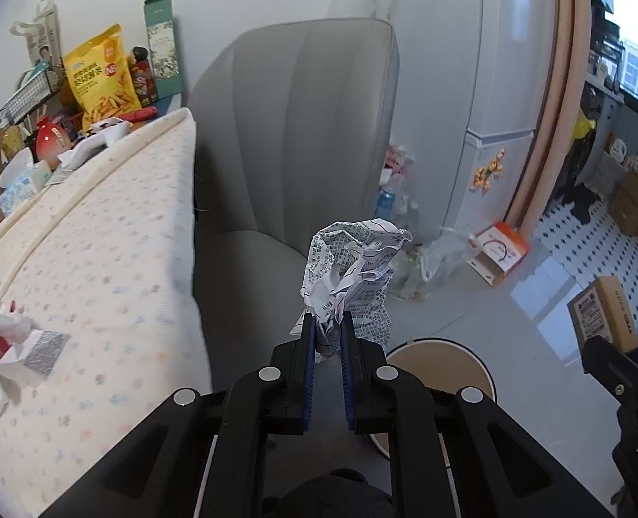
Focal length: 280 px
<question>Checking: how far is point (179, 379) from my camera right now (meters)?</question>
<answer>0.136</answer>
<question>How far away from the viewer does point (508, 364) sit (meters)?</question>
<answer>0.770</answer>
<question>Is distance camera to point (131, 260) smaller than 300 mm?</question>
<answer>Yes.</answer>
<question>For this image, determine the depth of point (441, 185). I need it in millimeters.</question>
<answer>886</answer>
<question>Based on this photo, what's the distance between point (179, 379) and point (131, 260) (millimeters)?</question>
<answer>115</answer>
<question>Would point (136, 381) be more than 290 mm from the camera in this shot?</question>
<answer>No.</answer>
